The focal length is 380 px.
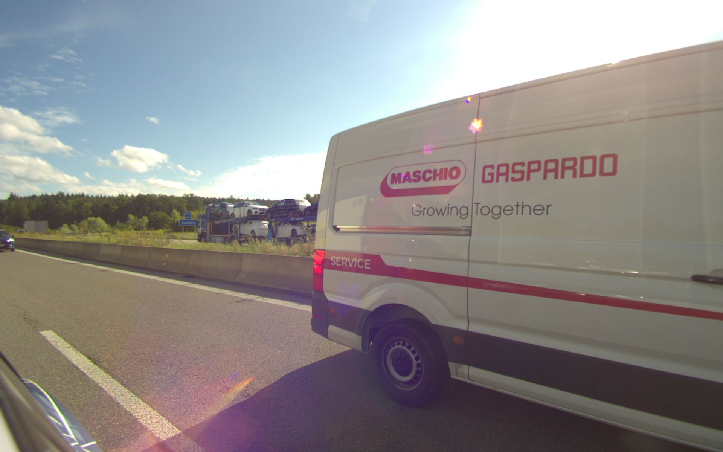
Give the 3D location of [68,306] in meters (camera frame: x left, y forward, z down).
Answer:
(5.98, 7.81, 1.64)

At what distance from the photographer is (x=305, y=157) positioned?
419 centimetres

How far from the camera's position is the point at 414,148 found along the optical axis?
10.6ft

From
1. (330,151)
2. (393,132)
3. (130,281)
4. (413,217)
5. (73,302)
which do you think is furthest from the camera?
(130,281)

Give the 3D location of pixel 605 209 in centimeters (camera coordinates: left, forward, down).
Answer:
(-152, 229, -9)

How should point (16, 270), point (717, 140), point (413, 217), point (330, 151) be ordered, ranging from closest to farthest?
point (717, 140) → point (413, 217) → point (330, 151) → point (16, 270)

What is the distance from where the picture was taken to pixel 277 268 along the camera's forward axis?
996 cm

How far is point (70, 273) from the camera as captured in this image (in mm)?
14355

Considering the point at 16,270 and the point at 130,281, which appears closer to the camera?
the point at 130,281

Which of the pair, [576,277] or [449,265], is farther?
[449,265]

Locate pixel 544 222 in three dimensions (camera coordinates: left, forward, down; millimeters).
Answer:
(-1259, 2505, -12)

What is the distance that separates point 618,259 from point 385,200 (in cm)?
179

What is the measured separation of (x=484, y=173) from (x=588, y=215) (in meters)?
0.75

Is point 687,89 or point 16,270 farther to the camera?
point 16,270

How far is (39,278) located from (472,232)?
51.0 feet

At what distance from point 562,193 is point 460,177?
73 centimetres

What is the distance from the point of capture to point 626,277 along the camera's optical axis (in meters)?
2.14

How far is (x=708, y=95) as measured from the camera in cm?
206

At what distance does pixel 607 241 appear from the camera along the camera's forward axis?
2.26 m

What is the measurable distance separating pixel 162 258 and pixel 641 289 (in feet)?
52.0

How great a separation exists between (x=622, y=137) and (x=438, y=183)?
1232 millimetres

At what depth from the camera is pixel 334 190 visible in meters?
3.80

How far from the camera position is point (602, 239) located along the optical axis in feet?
7.43
